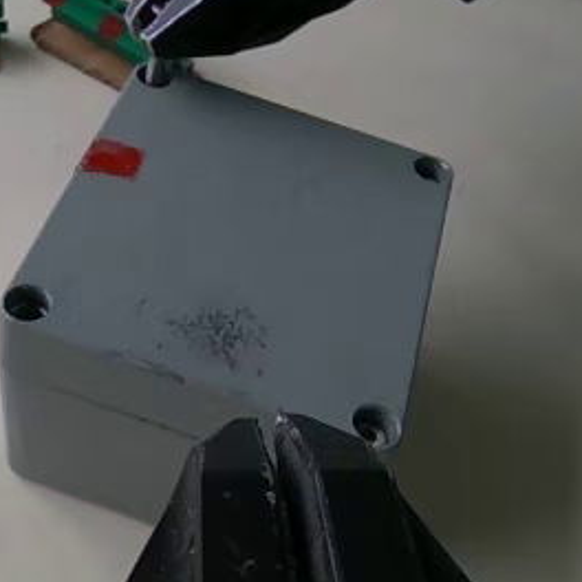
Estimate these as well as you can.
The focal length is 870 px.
[request] Give your best guess for how wide the lid is. (in cm) Digits only.
[reply] 7.1
[request] Can you tell how far the lid is from the camera (cm)? Digits only.
[reply] 16.0
